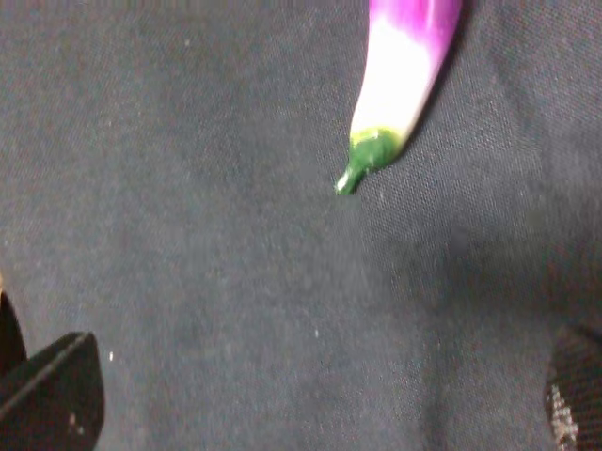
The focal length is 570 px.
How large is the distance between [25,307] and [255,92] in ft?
0.65

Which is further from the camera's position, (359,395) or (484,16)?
(359,395)

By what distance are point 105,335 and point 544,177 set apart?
0.27m

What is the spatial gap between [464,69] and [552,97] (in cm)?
4.5

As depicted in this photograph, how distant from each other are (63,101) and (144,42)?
6.0 centimetres

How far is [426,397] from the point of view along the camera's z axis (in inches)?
13.00

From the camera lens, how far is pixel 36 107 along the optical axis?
0.33 meters

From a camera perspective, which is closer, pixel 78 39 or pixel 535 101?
pixel 535 101

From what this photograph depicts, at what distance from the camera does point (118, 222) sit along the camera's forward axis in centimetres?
33.9

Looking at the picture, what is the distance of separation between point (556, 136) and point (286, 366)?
0.20m

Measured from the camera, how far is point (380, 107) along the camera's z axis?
28.1 cm

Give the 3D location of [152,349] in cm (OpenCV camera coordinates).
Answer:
(-9.0, 7.8, 35.2)

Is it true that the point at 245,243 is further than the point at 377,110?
Yes

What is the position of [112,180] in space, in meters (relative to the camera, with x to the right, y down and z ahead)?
(-0.109, -0.024, 0.334)

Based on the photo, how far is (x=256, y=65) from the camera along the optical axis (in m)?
0.31

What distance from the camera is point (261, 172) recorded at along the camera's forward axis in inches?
12.55

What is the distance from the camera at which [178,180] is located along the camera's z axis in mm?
328

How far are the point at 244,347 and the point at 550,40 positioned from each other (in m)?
0.23

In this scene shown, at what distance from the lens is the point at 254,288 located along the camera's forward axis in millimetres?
333

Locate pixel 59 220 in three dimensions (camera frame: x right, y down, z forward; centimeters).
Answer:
(-14.4, -0.1, 34.5)

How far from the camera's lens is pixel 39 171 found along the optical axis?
34.1 cm
